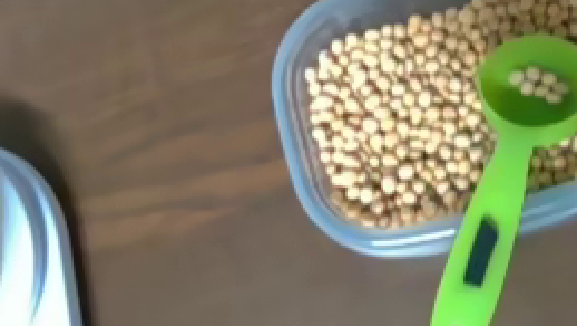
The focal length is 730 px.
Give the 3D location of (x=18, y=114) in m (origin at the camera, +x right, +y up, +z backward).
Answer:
(-0.167, 0.030, -0.452)

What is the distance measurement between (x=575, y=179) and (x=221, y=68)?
0.210 meters

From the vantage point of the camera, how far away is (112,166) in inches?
16.63

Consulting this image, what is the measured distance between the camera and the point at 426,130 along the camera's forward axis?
0.320 metres

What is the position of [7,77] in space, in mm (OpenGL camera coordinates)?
(-178, 55, -461)

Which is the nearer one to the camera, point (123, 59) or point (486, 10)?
point (486, 10)

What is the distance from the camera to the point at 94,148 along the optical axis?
0.429m

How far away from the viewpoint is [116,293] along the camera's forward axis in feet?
1.330

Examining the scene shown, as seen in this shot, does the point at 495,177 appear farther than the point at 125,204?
No

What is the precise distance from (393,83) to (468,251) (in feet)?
0.300

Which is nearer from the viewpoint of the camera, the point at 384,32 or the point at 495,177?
the point at 495,177

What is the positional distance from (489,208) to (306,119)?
0.091 meters

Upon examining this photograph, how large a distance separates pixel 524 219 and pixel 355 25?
114 millimetres

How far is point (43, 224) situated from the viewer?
15.75 inches

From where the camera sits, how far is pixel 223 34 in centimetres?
41.5

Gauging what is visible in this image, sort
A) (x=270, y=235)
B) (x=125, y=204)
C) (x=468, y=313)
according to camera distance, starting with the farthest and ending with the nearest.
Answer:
(x=125, y=204) → (x=270, y=235) → (x=468, y=313)

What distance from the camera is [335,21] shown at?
1.043ft

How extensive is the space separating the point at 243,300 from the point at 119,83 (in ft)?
0.496

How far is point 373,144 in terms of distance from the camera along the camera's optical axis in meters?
0.322

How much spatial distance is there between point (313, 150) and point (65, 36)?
0.707 feet

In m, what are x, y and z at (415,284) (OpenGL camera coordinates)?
(0.063, -0.059, -0.354)

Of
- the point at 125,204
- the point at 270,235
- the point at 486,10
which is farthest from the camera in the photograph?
the point at 125,204

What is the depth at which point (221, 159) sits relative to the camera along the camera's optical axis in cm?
40.0
